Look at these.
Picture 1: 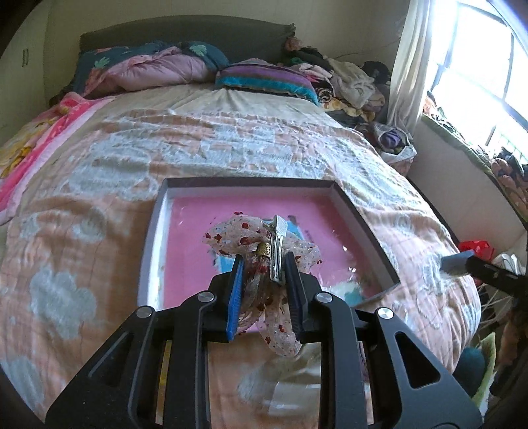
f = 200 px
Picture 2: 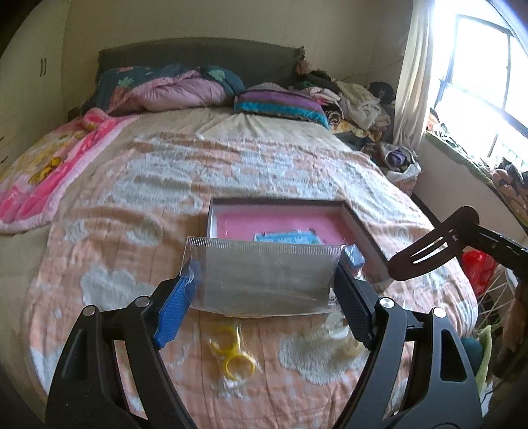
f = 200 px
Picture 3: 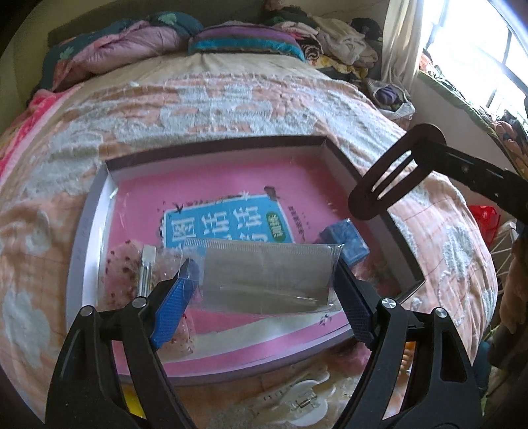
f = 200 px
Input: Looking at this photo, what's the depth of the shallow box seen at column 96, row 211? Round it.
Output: 16 cm
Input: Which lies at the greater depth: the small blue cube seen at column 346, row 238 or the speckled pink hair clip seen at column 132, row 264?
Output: The small blue cube
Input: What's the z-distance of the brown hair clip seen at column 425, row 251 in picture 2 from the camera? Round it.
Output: 14 cm
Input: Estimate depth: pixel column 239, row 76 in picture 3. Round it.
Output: 49 cm
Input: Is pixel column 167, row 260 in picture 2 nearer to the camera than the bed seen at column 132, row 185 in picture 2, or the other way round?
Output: Pixel column 167, row 260 in picture 2
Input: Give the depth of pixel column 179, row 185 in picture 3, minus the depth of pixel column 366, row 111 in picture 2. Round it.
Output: -126 cm
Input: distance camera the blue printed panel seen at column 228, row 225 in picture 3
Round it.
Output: 19 cm
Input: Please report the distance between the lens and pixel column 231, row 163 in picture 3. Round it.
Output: 25 cm
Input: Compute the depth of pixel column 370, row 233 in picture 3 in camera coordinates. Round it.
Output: 21 cm
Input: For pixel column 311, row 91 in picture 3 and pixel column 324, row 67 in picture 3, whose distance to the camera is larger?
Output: Pixel column 324, row 67 in picture 3
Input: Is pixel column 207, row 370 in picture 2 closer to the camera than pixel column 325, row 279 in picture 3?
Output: No
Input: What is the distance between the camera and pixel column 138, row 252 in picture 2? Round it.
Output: 29 cm
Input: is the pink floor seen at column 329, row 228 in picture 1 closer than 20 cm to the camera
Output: No
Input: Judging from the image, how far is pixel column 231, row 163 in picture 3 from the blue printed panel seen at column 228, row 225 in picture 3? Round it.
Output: 9 cm
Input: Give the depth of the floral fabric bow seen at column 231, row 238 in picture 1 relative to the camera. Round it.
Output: 12 cm
